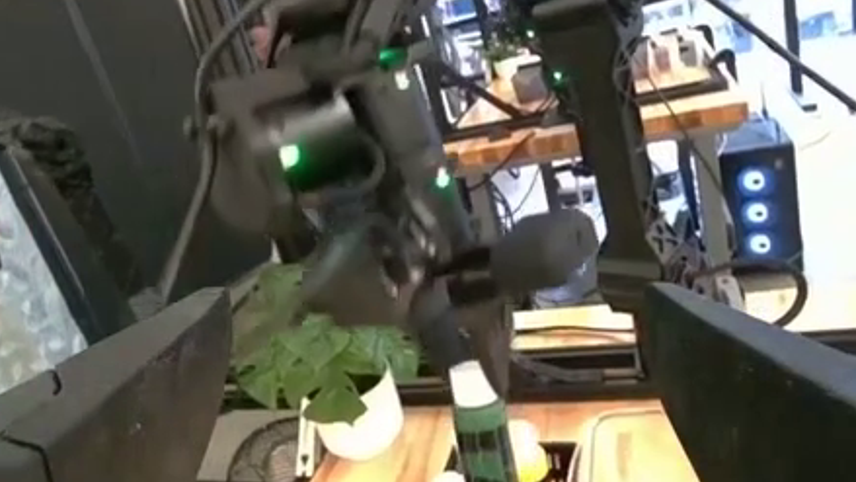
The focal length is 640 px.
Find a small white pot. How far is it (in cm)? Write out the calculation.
Position in the image: (359, 440)
Edge pixels: (334, 451), (398, 400)
Size in the image = sqrt((398 - 334)^2 + (451 - 400)^2) = 82 px
Real size ≈ 8.5 cm
Depth = focal length * real size / size in the image = 640 * 8.5 / 82 = 66.3 cm
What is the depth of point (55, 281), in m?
2.699
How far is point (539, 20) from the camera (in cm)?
51.7
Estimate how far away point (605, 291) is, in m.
0.602
